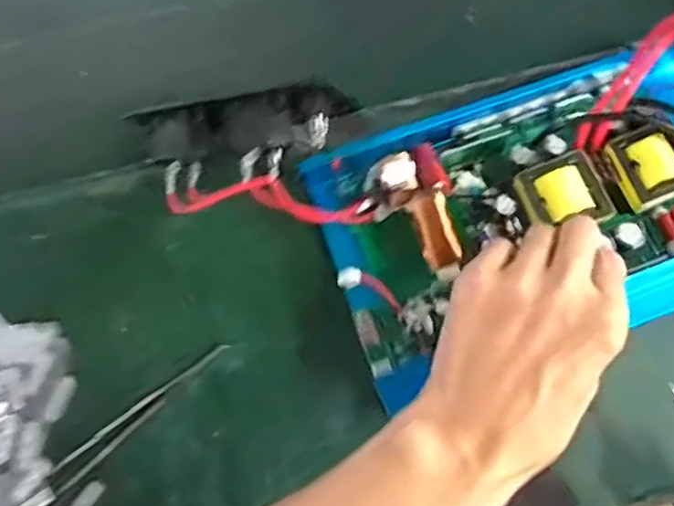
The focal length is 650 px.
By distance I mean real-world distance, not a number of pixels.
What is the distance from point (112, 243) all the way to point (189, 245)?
0.159 feet

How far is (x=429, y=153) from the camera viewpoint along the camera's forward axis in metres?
0.39

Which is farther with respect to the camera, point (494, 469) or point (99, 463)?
point (99, 463)

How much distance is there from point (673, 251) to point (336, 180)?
212 mm

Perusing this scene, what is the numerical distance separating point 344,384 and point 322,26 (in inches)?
11.52

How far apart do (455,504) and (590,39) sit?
0.40 meters

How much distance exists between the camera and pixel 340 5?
0.52 m

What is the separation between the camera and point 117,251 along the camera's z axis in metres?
0.44

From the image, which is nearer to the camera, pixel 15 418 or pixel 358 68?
pixel 15 418

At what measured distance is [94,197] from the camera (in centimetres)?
44.7

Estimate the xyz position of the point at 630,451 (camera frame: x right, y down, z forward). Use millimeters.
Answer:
(172, 115, 371)

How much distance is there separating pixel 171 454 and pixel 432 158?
9.07 inches

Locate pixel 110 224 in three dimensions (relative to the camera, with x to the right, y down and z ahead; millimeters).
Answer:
(-142, -21, 442)

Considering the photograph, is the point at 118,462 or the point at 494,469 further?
the point at 118,462

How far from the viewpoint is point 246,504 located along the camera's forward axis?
395 mm

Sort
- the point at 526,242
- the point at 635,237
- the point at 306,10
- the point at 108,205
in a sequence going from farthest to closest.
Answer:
1. the point at 306,10
2. the point at 108,205
3. the point at 635,237
4. the point at 526,242

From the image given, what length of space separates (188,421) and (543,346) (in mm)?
231

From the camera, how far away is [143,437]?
16.16 inches

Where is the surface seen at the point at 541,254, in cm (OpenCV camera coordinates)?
(9.7, 0.0, 29.7)

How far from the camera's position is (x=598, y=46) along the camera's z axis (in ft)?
1.64

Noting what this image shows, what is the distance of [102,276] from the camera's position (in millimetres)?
435

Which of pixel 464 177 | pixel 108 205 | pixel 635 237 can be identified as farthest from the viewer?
pixel 108 205

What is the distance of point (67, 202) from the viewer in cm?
44.8
